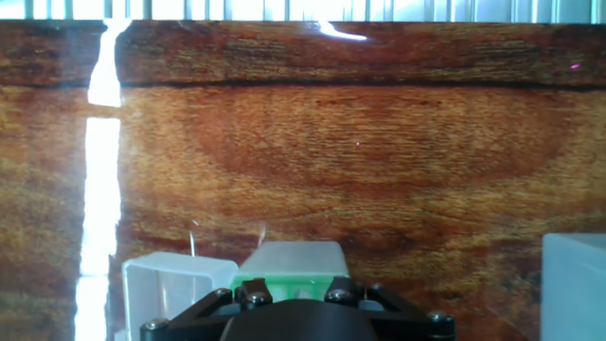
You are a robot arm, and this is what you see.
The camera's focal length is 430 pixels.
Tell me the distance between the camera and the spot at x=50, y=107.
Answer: The camera is separated from the spot at x=50, y=107 by 0.434 m.
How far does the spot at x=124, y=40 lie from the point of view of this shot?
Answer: Along the camera's viewing axis, the spot at x=124, y=40 is 0.430 m out.
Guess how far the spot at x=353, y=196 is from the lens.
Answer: The spot at x=353, y=196 appears at a camera distance of 0.431 m.
